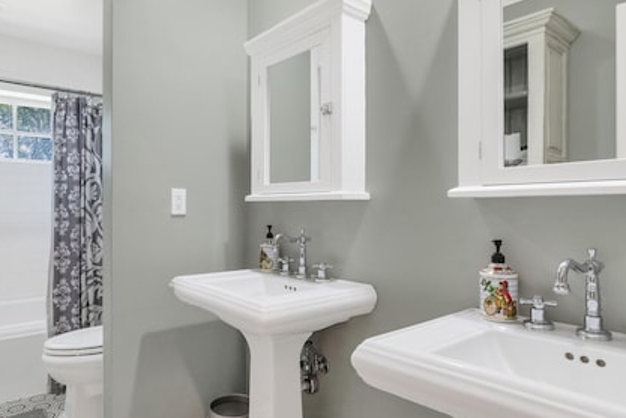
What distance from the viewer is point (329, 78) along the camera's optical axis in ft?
5.04

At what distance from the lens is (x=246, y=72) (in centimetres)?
207

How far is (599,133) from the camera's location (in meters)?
1.07

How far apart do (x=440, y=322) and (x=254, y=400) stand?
742 mm

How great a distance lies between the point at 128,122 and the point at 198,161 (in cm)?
36

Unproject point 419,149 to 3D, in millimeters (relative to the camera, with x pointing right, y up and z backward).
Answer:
(323, 187, -1410)

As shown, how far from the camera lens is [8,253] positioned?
116 inches

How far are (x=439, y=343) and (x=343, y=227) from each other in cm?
71

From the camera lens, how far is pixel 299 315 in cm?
126

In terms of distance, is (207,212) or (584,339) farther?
(207,212)

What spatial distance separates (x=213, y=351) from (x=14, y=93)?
2.72 m

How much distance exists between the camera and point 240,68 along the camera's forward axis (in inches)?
80.8

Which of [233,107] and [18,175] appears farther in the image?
[18,175]

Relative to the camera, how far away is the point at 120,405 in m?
1.65

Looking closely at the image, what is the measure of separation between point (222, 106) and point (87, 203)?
4.17 feet

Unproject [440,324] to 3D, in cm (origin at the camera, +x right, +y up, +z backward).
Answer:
(31, -29, -114)

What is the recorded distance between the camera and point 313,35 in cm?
157

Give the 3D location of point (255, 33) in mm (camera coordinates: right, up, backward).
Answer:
(-284, 843, -2028)

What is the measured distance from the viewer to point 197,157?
6.20ft

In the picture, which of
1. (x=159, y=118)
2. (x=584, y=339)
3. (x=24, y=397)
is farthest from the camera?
(x=24, y=397)

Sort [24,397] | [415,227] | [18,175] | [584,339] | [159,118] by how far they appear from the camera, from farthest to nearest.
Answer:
[18,175], [24,397], [159,118], [415,227], [584,339]

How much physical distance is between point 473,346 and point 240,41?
65.9 inches
